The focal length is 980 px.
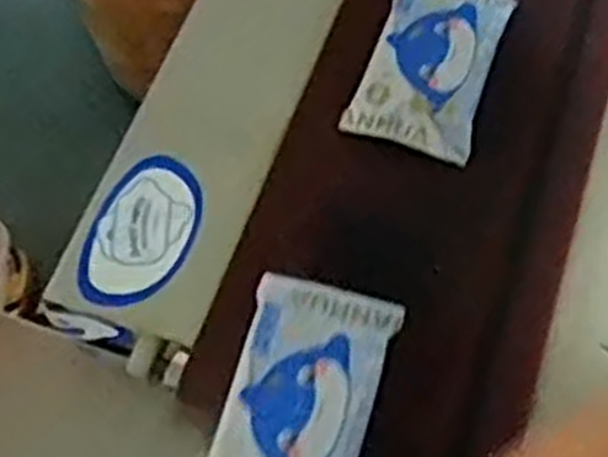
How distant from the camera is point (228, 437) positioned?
56.8 cm

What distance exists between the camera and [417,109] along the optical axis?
635 millimetres

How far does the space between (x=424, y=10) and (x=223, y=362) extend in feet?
0.90

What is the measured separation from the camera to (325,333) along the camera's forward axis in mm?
579

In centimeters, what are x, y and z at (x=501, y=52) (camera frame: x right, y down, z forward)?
(14.3, -12.8, 69.3)

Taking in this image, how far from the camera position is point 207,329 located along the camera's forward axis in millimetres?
614

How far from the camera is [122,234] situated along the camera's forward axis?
639 millimetres

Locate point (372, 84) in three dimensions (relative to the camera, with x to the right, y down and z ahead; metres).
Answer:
(0.046, -0.097, 0.655)

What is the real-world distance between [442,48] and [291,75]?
4.25 inches

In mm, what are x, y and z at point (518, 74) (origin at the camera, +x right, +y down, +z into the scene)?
(156, -112, 694)

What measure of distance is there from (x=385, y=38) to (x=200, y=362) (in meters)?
0.25

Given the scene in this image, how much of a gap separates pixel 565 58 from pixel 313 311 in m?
0.28

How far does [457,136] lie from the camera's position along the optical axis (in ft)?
2.08

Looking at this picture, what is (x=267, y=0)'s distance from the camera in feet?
2.32

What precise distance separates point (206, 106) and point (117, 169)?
0.236 feet

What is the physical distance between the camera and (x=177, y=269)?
2.063 feet

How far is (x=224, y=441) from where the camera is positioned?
0.57 m

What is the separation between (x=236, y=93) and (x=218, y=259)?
0.12 m
